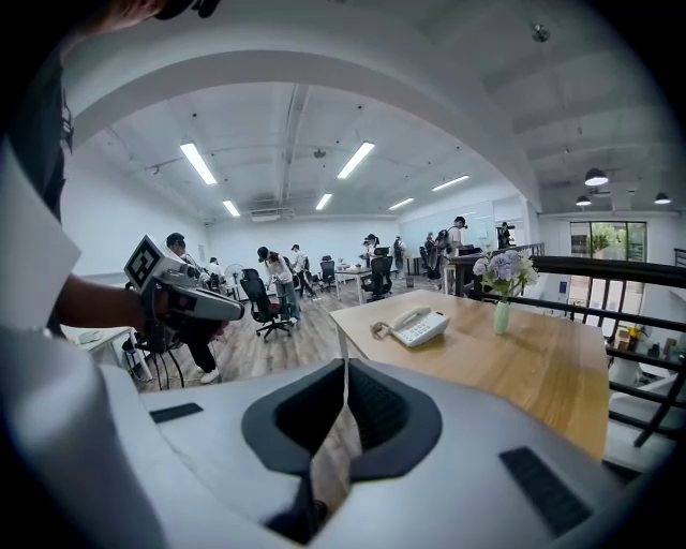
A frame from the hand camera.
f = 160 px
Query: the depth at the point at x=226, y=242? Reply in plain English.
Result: Approximately 15.7 feet.
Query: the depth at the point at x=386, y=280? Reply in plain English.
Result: Approximately 9.9 feet.
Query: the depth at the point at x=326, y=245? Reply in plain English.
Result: Approximately 19.0 feet.
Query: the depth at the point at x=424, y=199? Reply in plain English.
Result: Approximately 17.7 feet.
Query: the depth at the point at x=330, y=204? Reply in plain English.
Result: Approximately 18.7 feet.
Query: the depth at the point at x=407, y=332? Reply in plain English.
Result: Approximately 1.9 feet.
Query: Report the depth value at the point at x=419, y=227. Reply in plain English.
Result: I'd say 18.9 feet.
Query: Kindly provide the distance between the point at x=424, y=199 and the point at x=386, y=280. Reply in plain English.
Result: Roughly 14.4 feet.
